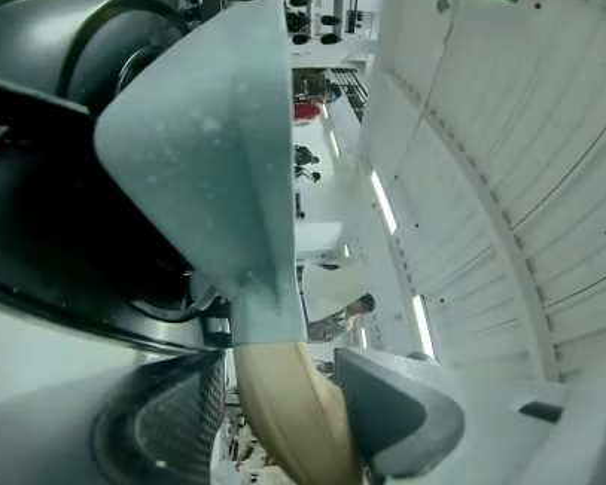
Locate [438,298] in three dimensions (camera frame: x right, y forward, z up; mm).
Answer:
(1702, 2594, -687)

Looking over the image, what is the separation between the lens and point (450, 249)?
2.392 m

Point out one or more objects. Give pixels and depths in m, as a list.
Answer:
- handle [298,417]: 0.065 m

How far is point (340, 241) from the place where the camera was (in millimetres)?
4241

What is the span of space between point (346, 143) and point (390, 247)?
7.134 feet

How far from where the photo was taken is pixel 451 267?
237.1 centimetres

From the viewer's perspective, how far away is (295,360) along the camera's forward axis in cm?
7.5

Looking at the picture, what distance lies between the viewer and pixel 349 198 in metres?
4.259

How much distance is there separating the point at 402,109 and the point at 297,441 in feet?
12.403

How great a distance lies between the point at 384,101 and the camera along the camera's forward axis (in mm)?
3359

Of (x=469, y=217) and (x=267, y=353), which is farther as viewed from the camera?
(x=469, y=217)

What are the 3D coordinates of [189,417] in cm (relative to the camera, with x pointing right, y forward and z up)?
(-3.9, 6.2, -6.3)

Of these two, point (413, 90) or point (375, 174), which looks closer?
point (413, 90)

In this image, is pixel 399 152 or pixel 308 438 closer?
pixel 308 438

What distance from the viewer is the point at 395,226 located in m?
3.016

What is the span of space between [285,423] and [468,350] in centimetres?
286.3

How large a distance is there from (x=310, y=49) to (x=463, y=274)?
470.2cm

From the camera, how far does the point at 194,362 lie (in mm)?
73
